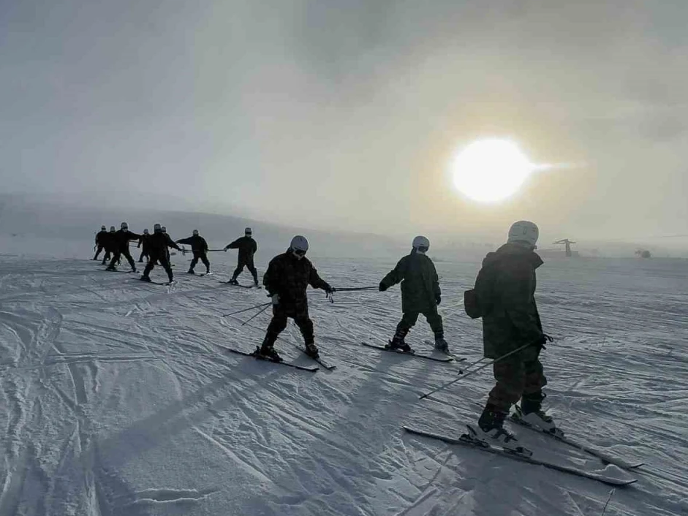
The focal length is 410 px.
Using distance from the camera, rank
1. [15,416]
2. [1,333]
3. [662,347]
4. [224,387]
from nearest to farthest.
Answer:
[15,416], [224,387], [1,333], [662,347]

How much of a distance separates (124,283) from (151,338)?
7933 millimetres

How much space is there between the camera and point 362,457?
382 centimetres

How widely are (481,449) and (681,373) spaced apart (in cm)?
500

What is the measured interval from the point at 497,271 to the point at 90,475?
13.7ft

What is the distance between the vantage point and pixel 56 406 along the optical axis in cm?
423

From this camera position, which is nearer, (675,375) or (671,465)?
(671,465)

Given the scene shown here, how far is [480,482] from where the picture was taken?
3589 mm

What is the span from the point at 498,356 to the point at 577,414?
1707 millimetres

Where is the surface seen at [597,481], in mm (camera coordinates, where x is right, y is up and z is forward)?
(2137, -1917, 3736)

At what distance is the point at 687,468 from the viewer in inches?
161

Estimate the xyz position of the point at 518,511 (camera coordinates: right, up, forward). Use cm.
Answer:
(131, -193, 325)

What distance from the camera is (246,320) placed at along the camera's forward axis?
9.70m

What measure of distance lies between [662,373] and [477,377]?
3.11 meters

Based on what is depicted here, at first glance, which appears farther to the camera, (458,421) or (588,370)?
(588,370)

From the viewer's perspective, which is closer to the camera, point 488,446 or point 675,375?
point 488,446

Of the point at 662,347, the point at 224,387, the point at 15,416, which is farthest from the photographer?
the point at 662,347

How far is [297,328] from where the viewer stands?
9274 mm

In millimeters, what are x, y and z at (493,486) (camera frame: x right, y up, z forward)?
(1227, -1913, 3546)

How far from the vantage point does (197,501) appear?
291cm

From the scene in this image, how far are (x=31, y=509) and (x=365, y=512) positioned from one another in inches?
94.3

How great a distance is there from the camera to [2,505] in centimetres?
264

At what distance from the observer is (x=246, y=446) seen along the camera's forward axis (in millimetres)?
3803
